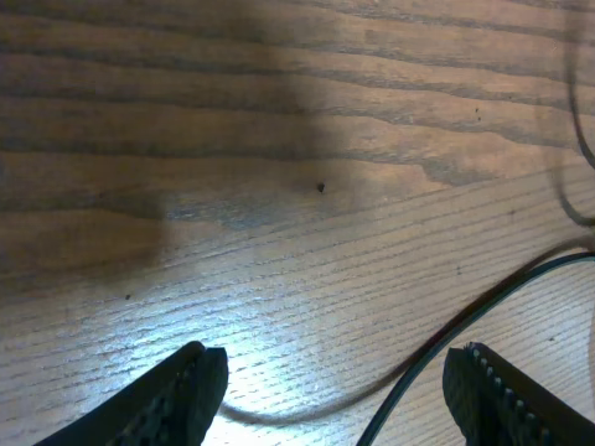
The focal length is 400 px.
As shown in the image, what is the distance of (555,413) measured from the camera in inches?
2.40

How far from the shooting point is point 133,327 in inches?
4.85

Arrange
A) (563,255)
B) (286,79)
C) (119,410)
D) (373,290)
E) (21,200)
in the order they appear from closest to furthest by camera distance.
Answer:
1. (119,410)
2. (21,200)
3. (286,79)
4. (373,290)
5. (563,255)

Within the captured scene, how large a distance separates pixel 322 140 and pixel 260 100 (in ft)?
0.080

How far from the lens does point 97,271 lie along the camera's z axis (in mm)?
118

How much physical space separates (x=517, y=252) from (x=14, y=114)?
192 mm

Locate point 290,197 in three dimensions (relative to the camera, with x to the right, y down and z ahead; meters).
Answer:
(-0.002, -0.009, 0.136)

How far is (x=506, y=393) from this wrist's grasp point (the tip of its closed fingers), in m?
0.039

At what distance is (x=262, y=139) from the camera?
0.130 metres

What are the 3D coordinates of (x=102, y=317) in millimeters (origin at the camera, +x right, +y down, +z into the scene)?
(-55, 27, 120)

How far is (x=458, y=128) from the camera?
0.157 metres

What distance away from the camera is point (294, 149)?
0.134 meters

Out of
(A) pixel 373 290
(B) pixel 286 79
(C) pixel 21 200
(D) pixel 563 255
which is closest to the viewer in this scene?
(C) pixel 21 200

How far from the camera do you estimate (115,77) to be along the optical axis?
11.3 centimetres

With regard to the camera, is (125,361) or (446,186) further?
(446,186)

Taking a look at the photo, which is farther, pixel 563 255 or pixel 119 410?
pixel 563 255

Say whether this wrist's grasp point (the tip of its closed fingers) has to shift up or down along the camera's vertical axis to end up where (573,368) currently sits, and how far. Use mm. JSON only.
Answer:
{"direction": "down", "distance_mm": 47}

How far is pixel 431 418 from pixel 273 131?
0.141 m

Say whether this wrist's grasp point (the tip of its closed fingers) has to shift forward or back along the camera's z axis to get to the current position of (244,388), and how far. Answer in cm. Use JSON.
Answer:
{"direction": "forward", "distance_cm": 4.4}

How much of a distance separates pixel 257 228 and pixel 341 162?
0.037m

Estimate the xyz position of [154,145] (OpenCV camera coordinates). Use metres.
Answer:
(-0.040, -0.022, 0.119)

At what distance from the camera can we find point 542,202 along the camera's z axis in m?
0.181

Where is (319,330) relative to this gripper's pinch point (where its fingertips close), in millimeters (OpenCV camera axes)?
(0, 5, 51)

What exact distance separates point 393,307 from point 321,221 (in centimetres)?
4.8

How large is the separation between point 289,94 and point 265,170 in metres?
0.026

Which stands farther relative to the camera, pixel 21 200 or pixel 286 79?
pixel 286 79

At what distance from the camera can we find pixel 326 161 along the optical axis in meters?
0.139
